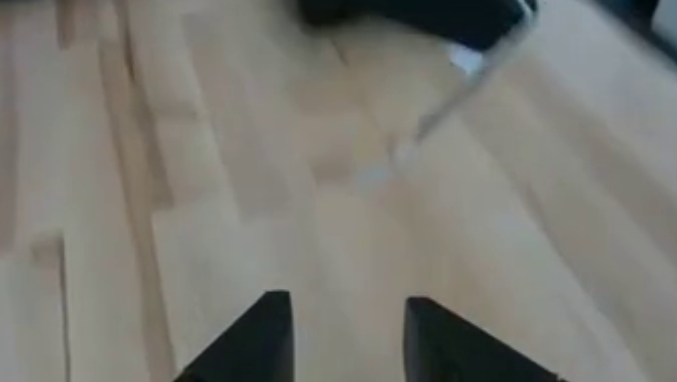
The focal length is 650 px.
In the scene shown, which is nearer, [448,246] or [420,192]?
[448,246]

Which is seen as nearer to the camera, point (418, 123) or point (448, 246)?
point (448, 246)

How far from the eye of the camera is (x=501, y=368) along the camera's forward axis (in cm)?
7.9

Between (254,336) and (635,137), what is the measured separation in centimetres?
32.5

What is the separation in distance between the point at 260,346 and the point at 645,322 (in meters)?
0.24

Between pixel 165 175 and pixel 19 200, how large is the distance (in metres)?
0.08

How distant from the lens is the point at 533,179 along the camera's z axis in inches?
13.35

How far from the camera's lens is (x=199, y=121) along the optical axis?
381 mm

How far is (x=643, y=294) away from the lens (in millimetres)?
287

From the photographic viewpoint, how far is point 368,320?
28.0 centimetres

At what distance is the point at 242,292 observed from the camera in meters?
0.29

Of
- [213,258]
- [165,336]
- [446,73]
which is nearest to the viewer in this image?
[165,336]

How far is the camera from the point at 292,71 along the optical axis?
41.4cm

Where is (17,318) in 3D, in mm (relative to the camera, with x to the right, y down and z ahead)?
(-146, 58, 283)

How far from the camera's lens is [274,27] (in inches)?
17.82

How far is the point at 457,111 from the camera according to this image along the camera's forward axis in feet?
1.25

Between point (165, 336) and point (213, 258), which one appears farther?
point (213, 258)

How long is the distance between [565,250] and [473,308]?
56mm

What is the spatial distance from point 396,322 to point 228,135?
0.15 m

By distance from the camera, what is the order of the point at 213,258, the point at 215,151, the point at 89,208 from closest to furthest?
the point at 213,258
the point at 89,208
the point at 215,151

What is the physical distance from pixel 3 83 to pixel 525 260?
341mm

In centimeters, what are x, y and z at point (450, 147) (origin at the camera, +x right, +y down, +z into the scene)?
(6.0, -2.3, 35.9)

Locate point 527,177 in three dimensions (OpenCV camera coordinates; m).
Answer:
(0.096, -0.006, 0.340)
